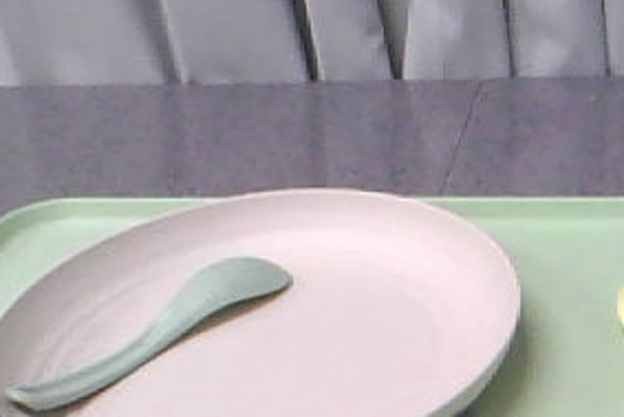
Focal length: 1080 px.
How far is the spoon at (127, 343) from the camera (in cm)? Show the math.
Actual size ≈ 13.7 cm
Endpoints: (15, 406), (271, 263)
Size in the image = √((271 − 15)² + (406 − 263)²) = 293 px
Distance = focal length × actual size ÷ size in the image = 1080 × 13.7 ÷ 293 = 50.5 cm
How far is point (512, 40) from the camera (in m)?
0.792
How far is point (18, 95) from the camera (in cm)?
84.4
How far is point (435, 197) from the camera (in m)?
0.626
